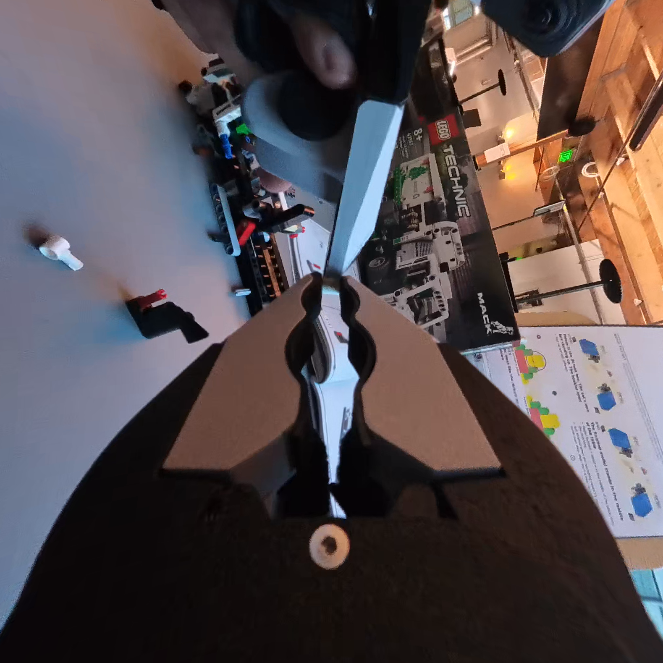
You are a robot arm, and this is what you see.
<question>From the camera, how far is the point at (95,378)? (Unit: cm)</question>
<answer>15.8</answer>
<question>From the camera, how far is the point at (455,112)? (Unit: cm)</question>
<answer>48.1</answer>
<question>From the camera, how far is the point at (242,201)? (Unit: cm)</question>
<answer>24.9</answer>
<question>From the camera, how far is the point at (301,73)? (Unit: cm)</question>
<answer>11.8</answer>
<question>From the camera, how far is the point at (112,29)? (Unit: cm)</question>
<answer>20.0</answer>
